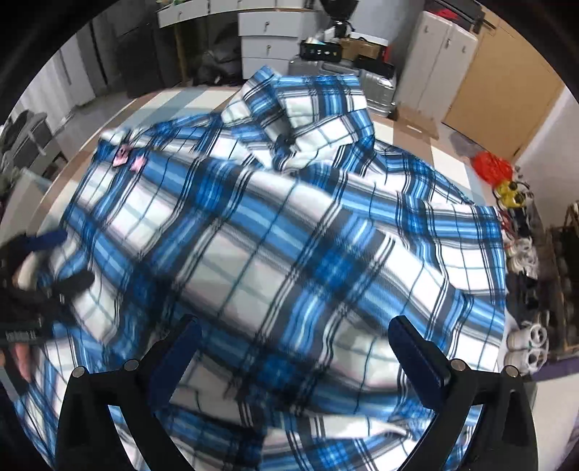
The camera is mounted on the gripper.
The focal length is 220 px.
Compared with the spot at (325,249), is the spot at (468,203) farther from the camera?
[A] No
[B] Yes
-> B
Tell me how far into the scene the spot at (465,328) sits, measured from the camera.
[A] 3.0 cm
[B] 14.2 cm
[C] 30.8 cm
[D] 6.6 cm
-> B
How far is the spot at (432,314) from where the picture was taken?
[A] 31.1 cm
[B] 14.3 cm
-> B
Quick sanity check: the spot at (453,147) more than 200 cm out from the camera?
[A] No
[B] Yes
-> A
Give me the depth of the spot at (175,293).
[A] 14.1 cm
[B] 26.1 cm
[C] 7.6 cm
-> A
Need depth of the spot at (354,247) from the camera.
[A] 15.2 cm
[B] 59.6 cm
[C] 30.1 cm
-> A
